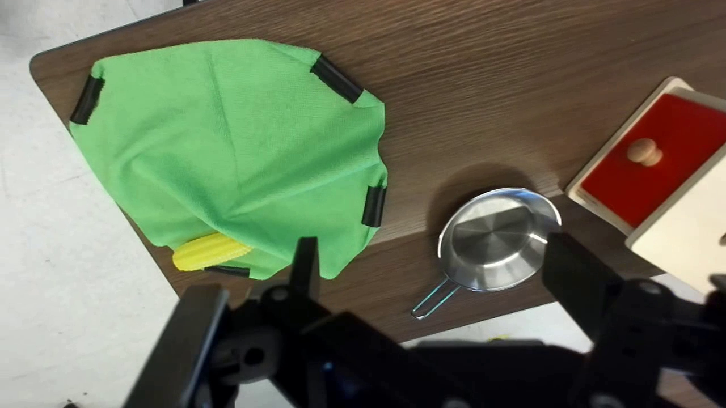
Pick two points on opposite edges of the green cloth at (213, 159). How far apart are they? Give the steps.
True size: about 26.9 cm
Edges: (87, 160), (380, 158)
Apparent size = sqrt((380 - 87)^2 + (160 - 158)^2) = 293 px
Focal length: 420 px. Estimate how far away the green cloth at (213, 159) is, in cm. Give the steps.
Distance = focal length * true size / apparent size = 420 * 26.9 / 293 = 38.6 cm
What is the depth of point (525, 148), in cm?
42.0
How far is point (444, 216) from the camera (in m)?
0.458
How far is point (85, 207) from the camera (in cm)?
107.8
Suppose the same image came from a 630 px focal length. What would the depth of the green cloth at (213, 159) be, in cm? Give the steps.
Distance = focal length * true size / apparent size = 630 * 26.9 / 293 = 57.8 cm
